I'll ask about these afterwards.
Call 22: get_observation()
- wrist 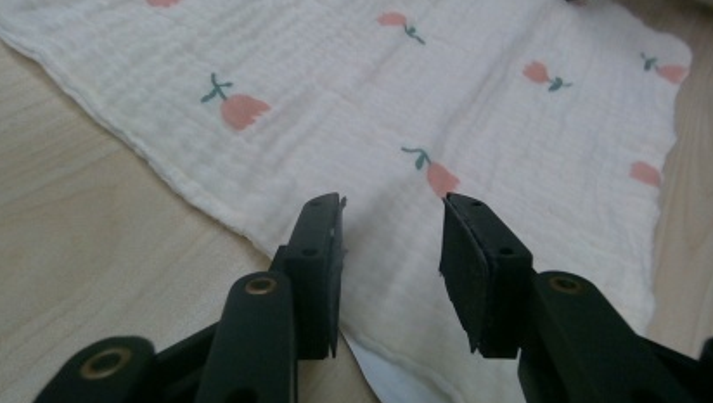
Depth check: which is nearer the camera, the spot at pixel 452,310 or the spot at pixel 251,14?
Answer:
The spot at pixel 452,310.
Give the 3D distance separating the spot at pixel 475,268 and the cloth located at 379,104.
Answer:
10.7cm.
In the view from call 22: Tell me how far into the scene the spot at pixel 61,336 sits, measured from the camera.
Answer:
10.2cm.
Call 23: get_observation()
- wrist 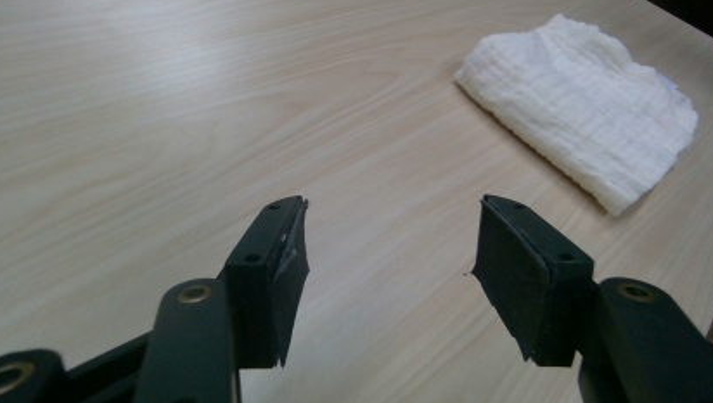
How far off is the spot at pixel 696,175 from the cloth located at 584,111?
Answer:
11.1cm.
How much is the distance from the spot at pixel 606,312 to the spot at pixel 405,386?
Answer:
11.4cm.
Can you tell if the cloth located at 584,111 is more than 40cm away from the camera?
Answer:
No.
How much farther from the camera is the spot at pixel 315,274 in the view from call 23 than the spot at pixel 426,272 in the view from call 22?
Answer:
4.1cm.
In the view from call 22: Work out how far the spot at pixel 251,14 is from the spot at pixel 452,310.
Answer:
15.7cm.
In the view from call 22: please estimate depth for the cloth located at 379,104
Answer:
16.8cm.
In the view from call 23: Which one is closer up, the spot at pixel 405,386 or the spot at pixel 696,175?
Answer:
The spot at pixel 405,386.
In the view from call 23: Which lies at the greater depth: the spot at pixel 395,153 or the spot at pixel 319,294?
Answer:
The spot at pixel 395,153.
